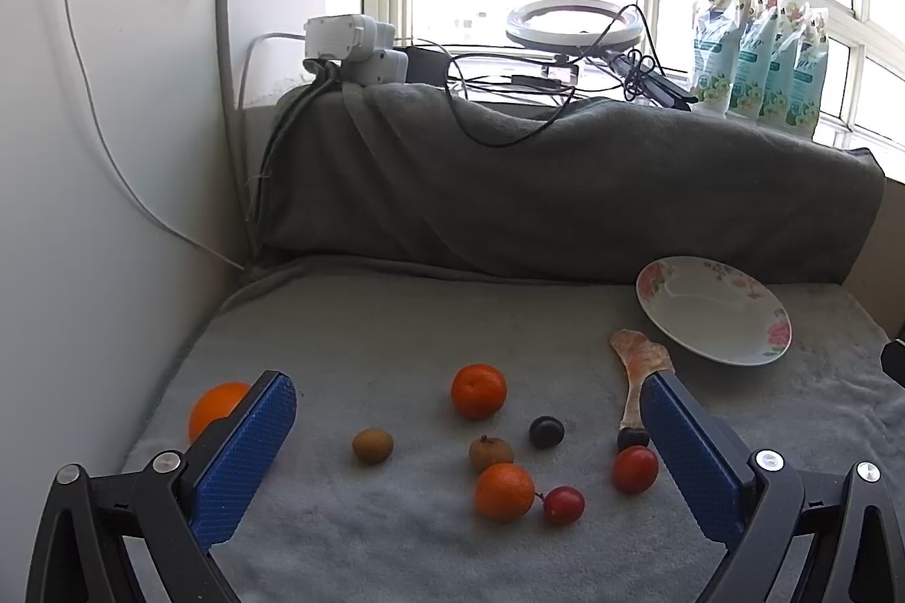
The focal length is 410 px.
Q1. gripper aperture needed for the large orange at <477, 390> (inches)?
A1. 1.6 in

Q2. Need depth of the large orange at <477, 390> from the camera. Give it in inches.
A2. 10.9 in

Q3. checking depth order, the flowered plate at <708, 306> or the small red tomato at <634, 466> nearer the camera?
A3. the small red tomato

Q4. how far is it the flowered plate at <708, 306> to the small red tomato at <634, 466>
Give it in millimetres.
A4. 241 mm

